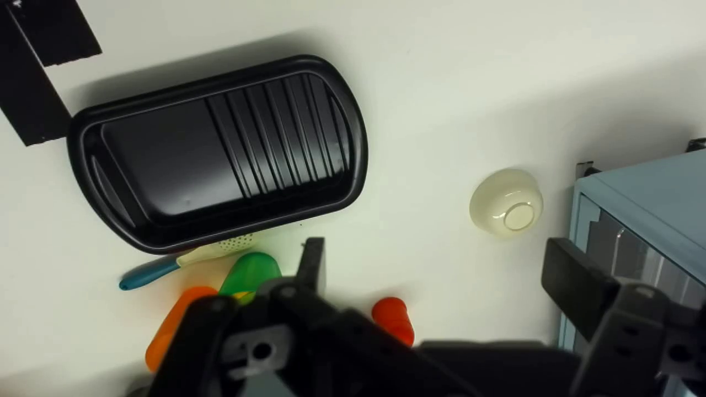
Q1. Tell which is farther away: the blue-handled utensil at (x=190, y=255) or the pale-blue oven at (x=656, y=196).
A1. blue-handled utensil

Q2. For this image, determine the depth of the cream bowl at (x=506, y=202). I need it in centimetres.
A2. 43.0

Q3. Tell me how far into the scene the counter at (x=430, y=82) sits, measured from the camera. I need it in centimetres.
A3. 38.9

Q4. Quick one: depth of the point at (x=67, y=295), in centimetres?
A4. 44.5

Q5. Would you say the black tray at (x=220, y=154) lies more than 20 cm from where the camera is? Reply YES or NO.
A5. YES

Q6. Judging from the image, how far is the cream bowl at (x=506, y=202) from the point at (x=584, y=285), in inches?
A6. 12.4

